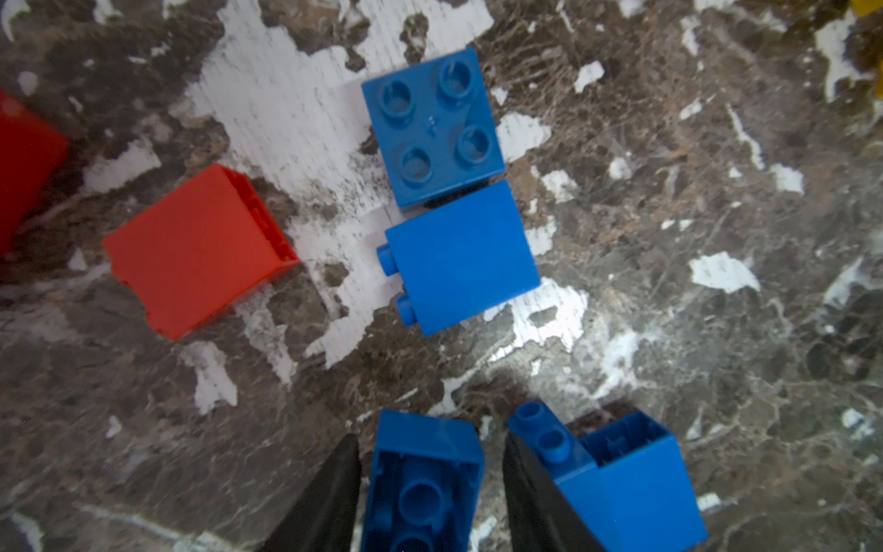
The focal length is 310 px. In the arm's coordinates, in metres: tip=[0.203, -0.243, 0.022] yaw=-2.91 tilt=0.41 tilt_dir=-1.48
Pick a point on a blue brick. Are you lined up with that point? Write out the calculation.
Blue brick: pixel (424, 493)
Going straight down, the gripper lands at: (427, 454)
Gap right in the image ≈ -0.002 m
Gap up in the image ≈ -0.011 m
Image right, in the arm's axes = (cos(yaw), sin(yaw)) = (cos(-2.91), sin(-2.91)) = (-0.973, -0.230)
Image up, in the arm's axes = (-sin(yaw), cos(yaw)) = (0.230, -0.973)
Move = gap right · image right + gap up · image up = -0.002 · (-0.973, -0.230) + (-0.011) · (0.230, -0.973) = (-0.001, 0.011) m
Goal = tip + move = (0.203, -0.243) + (-0.001, 0.011) = (0.202, -0.232) m
Distance to move = √((-0.001)² + 0.011²) = 0.011 m
Lined up (within 0.02 m)? 0.011 < 0.02, so yes
